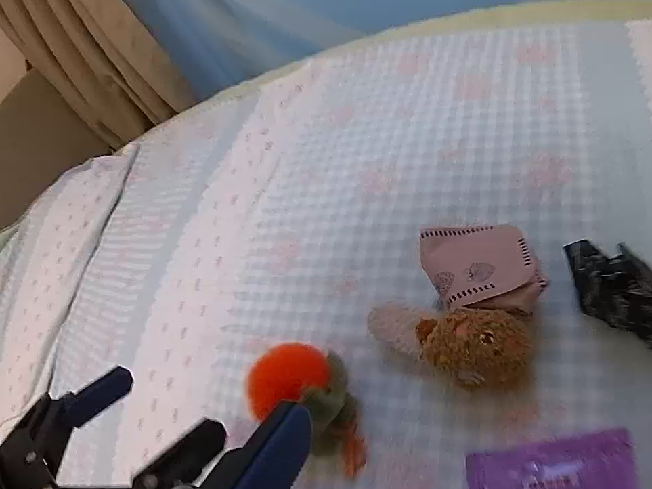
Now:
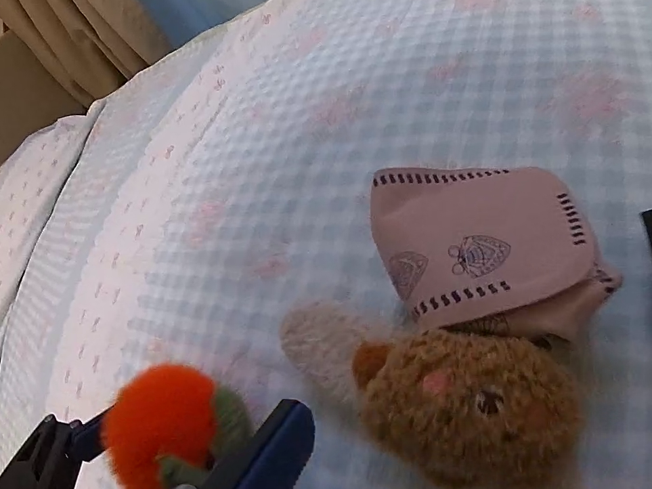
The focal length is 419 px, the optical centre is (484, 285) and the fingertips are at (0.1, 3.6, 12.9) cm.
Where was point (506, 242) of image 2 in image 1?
[492, 265]
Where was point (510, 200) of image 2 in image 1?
[494, 243]
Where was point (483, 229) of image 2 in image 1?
[481, 259]
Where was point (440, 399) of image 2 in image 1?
[464, 337]
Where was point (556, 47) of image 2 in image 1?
[524, 132]
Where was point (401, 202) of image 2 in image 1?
[437, 246]
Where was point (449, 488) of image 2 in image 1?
[468, 389]
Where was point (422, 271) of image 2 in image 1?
[452, 281]
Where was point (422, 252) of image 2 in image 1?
[451, 272]
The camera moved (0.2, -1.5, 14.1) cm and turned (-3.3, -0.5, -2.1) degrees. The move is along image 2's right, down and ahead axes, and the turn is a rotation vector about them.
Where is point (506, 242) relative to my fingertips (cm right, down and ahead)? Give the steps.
Same point in image 1: (492, 265)
Lens distortion: small
With the camera's turn undone = (492, 265) rotated by (3.3, 0.5, 2.1) degrees = (497, 241)
Parallax in x = 497 − 506 = -9 px, too small to triangulate
Depth ≈ 13.7 cm
Right of the camera = (x − centre x) × depth ÷ focal length = (506 − 484) × 13.7 ÷ 419 = 0.7 cm
Down from the camera = (y − centre y) × depth ÷ focal length = (242 − 285) × 13.7 ÷ 419 = -1.4 cm
From the fingertips = (right, down, depth) − fingertips = (0.7, -1.4, 13.7) − (0.1, 3.6, 12.9) = (0.6, -5.0, 0.8) cm
Between the fingers? no
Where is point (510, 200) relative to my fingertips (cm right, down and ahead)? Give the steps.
Same point in image 1: (494, 243)
Lens distortion: too large to triangulate
Depth ≈ 14.7 cm
Right of the camera = (x − centre x) × depth ÷ focal length = (510 − 484) × 14.7 ÷ 419 = 0.9 cm
Down from the camera = (y − centre y) × depth ÷ focal length = (200 − 285) × 14.7 ÷ 419 = -3.0 cm
From the fingertips = (right, down, depth) − fingertips = (0.9, -3.0, 14.7) − (0.1, 3.6, 12.9) = (0.8, -6.6, 1.8) cm
Between the fingers? no
